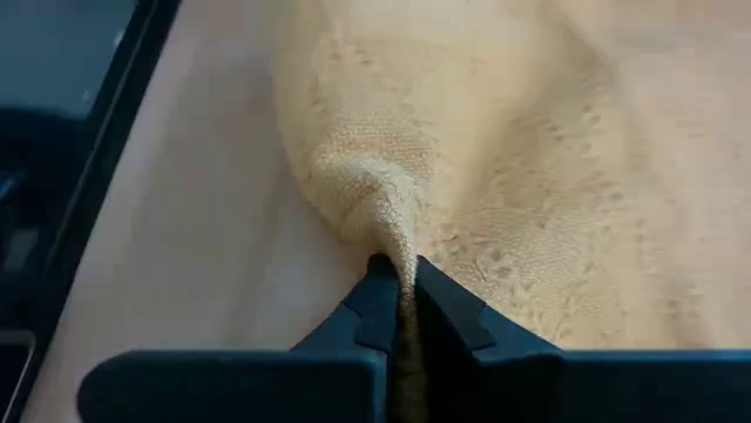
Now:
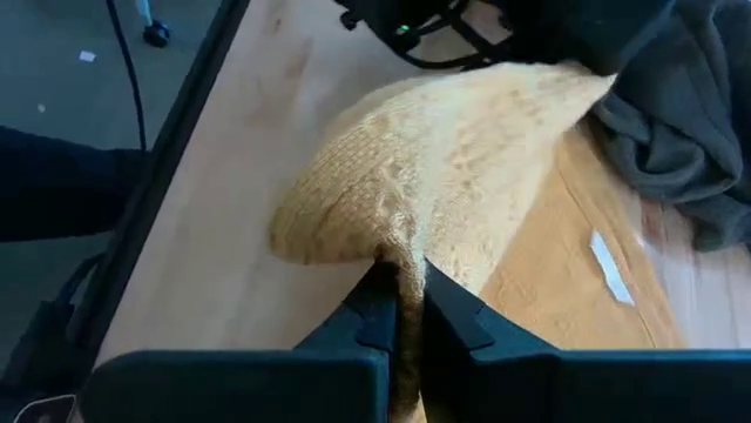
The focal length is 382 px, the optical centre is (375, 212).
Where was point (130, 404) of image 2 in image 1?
on the gripper
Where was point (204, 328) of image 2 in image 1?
[203, 238]
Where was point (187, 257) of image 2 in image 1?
[172, 141]
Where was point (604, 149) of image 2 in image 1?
out of view
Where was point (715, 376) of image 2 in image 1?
on the gripper
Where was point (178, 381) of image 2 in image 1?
on the gripper
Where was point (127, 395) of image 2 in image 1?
on the gripper
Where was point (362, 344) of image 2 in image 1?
on the gripper
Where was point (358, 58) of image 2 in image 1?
out of view
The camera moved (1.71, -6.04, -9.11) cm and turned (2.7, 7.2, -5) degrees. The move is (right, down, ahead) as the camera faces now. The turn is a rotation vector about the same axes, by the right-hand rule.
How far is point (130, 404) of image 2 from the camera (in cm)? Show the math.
In image 1: it moves with the camera, so can't triangulate
Depth by eye ≈ 3.5 cm
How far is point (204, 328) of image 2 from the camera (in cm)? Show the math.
In image 1: (203, 238)
Lens distortion: small
Without the rotation = (203, 238) rotated by (-2.7, -7.2, 5) degrees = (138, 240)
Disparity in y = 240 - 328 = -88 px
Pixels from centre = 240 - 212 = 28 px
Depth = (focal length · move down - pixels from centre · move ahead) / disparity = (382 · (-6.04) - 28 · (-9.11)) / (-88) = (-2307.28 - (-255.08)) / (-88) = -2052.2 / (-88) = 23.3 cm
